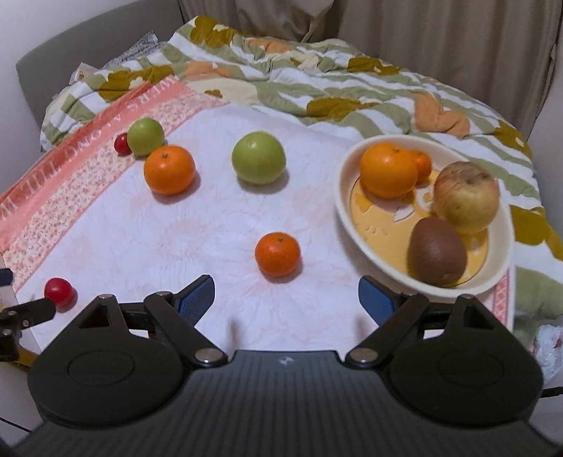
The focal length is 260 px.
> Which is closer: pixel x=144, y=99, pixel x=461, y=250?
Pixel x=461, y=250.
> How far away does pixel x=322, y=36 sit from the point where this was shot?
Approx. 1106 mm.
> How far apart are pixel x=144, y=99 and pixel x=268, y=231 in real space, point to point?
Approx. 406 mm.
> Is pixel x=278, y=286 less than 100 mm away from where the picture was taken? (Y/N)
N.
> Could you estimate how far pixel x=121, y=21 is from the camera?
Approx. 892 mm.
